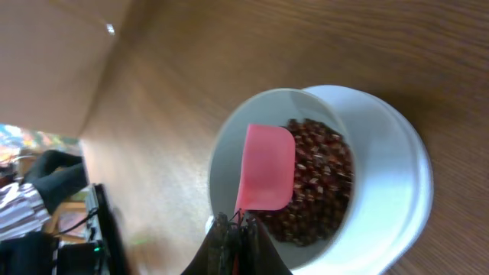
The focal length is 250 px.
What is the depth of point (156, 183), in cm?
43.6
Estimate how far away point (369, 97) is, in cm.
17.9
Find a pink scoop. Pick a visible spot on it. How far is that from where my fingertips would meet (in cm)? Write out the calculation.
Where the fingertips would meet: at (241, 228), depth: about 9.5 cm
Pink scoop: at (265, 189), depth: about 10.2 cm
Forward = object depth - fingertip depth = 10.2 - 9.5 = 0.7 cm
Right of the fingertips: about 1.0 cm
Down from the fingertips: about -1.3 cm
Distance = sqrt(forward^2 + right^2 + down^2) = sqrt(0.7^2 + 1.0^2 + (-1.3)^2) = 1.8 cm
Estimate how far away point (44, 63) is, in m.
0.731
